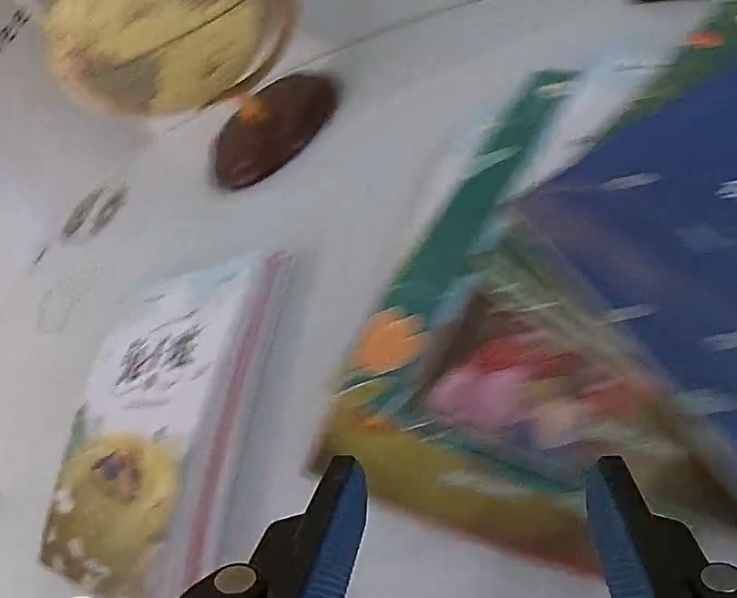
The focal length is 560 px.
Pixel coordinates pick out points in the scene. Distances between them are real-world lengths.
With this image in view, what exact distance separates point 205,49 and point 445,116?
0.17 metres

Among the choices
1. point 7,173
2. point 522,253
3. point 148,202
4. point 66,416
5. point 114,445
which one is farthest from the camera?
point 7,173

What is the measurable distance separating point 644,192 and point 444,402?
4.23 inches

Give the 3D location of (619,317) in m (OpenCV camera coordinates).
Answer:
(0.079, 0.005, 0.165)

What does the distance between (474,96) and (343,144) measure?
10.3 cm

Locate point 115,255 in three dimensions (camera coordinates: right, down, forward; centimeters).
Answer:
(-26.5, -4.7, 54.1)

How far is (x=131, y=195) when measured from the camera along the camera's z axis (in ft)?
2.02

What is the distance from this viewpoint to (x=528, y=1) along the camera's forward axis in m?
0.40

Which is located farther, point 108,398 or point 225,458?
point 108,398

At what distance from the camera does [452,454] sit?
209 millimetres

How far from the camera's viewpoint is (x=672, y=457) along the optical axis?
0.489ft

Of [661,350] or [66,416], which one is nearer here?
[661,350]

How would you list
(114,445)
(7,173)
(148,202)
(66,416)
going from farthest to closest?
(7,173) → (148,202) → (66,416) → (114,445)

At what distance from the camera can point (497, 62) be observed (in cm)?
36.5

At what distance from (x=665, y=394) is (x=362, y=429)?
0.13m

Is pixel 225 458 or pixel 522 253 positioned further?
pixel 225 458

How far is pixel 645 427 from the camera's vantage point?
0.16 meters

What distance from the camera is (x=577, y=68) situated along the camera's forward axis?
31.7cm

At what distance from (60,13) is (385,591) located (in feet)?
1.28

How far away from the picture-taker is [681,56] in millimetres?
222

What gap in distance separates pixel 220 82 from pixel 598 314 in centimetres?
32.4

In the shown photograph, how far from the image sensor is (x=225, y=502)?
273mm

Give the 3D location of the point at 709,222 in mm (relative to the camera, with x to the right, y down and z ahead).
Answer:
(116, -28, 167)
